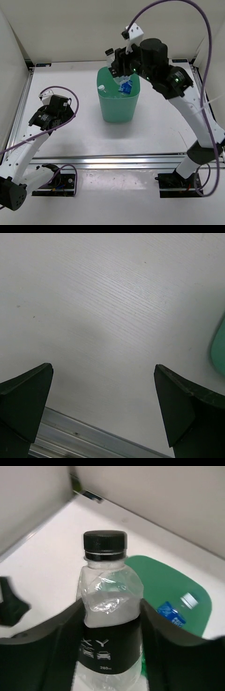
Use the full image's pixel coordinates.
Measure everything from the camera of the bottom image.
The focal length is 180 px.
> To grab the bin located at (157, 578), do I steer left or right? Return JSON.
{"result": "right"}
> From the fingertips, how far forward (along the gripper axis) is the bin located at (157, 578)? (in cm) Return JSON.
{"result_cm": 19.0}
